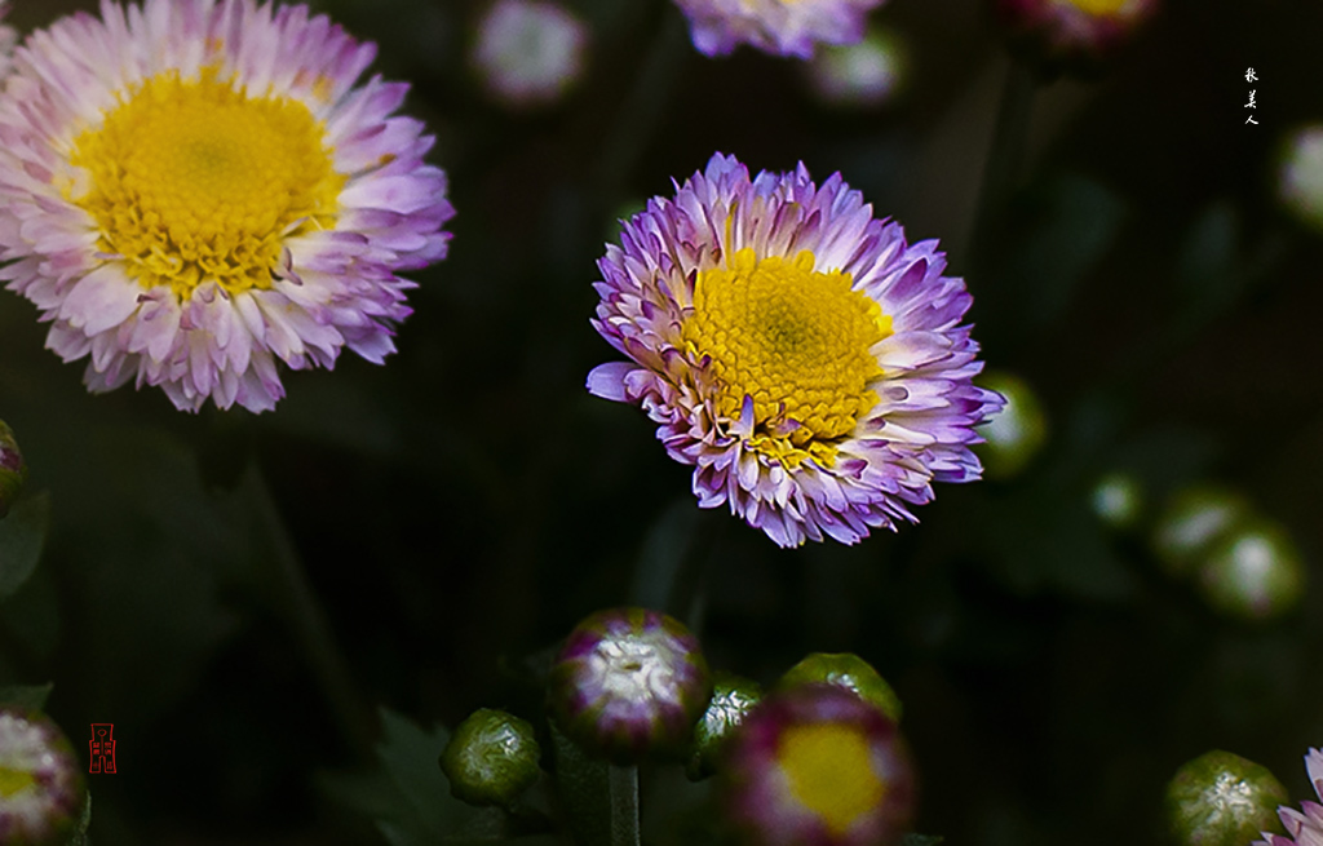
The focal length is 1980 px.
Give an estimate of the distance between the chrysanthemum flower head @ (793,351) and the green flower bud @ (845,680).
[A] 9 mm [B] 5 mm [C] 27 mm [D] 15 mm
C
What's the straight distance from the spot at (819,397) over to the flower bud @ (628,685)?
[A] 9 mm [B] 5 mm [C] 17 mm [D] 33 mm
D
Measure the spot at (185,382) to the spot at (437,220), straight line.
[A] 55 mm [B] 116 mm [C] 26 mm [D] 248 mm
C
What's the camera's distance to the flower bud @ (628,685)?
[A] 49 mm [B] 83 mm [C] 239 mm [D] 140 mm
D
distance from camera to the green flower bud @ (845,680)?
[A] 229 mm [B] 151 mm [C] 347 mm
B
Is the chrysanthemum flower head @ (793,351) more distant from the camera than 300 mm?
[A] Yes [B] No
B
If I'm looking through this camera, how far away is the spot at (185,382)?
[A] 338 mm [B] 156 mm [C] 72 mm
B
